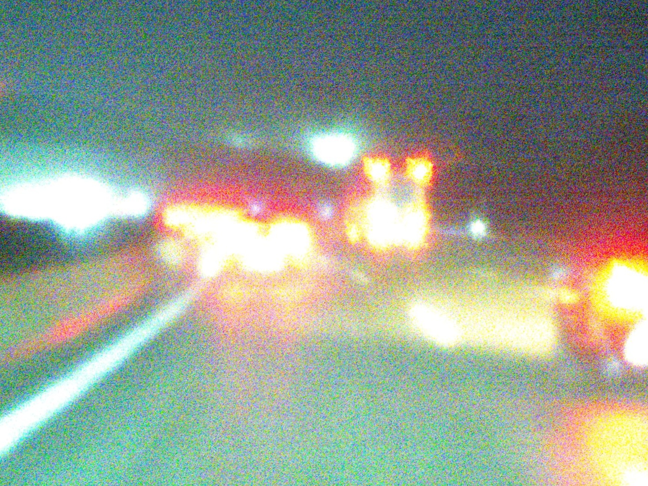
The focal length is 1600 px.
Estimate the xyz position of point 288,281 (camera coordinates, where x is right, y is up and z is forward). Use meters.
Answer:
(-0.79, -0.84, 35.55)

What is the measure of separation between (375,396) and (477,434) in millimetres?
2190

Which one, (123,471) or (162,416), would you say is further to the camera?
(162,416)

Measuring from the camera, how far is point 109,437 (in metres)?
11.1

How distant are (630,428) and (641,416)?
200mm

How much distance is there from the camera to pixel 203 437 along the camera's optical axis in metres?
10.8

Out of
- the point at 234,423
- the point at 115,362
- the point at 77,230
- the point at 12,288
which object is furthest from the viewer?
the point at 77,230

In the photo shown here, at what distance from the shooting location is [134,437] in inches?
429

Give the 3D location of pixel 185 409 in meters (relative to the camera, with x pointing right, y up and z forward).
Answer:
(-1.10, -1.30, 12.63)

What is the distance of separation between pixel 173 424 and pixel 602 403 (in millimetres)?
3569

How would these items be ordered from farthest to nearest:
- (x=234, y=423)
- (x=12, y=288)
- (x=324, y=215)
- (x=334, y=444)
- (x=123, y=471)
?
(x=324, y=215)
(x=12, y=288)
(x=234, y=423)
(x=334, y=444)
(x=123, y=471)

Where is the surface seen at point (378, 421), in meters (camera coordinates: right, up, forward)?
(0.41, -1.31, 11.82)

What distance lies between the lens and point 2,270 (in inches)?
716

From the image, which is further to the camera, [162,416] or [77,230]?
[77,230]

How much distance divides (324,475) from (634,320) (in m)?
3.83

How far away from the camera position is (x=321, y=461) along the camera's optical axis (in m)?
9.87

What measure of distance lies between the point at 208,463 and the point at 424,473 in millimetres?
1366

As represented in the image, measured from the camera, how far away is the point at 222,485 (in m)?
8.85

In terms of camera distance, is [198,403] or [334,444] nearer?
[334,444]

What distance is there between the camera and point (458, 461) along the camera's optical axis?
9905mm

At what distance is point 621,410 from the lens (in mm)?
12346

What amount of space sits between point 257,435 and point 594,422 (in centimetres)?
275

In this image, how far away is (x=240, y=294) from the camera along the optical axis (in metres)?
35.5
